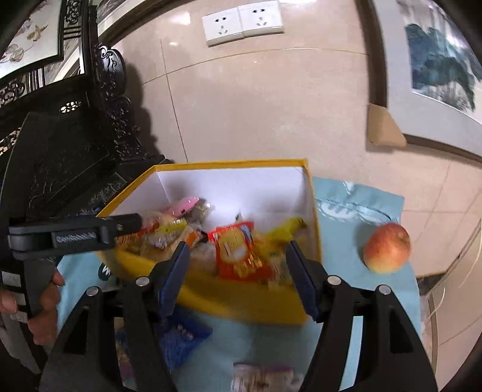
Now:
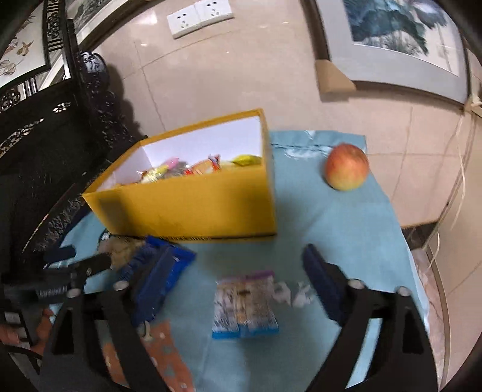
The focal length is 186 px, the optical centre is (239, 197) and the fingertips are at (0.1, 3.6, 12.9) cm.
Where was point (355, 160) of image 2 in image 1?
[400, 248]
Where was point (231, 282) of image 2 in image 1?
[250, 371]
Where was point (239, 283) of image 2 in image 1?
[258, 374]
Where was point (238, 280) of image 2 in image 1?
[257, 371]
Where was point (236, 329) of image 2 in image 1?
out of view
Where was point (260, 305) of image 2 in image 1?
out of view
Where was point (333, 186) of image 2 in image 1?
[369, 267]
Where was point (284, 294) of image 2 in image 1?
[300, 385]
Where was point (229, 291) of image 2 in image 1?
[246, 381]
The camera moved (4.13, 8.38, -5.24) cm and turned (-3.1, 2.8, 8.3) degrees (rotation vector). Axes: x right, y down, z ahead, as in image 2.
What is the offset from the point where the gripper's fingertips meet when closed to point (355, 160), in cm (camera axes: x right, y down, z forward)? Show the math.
In image 1: (400, 248)
Lens distortion: too large to triangulate
Estimated depth ~ 23.7 cm
Right of the camera ~ 17.6 cm
Down from the camera ~ -5.6 cm
Offset = (right, down, depth) - fingertips = (17.6, -5.6, 23.7) - (0.1, 3.6, 12.9) = (17.5, -9.2, 10.8) cm
Would the fingertips close on that exact spot? no
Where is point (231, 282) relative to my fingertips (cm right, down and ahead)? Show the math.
In image 1: (250, 371)
Lens distortion: too large to triangulate
Estimated depth ~ 20.1 cm
Right of the camera ~ -0.9 cm
Down from the camera ~ 9.9 cm
Offset = (right, down, depth) - fingertips = (-0.9, 9.9, 20.1) - (0.1, 3.6, 12.9) = (-1.0, 6.3, 7.2) cm
Would the fingertips close on that exact spot? no
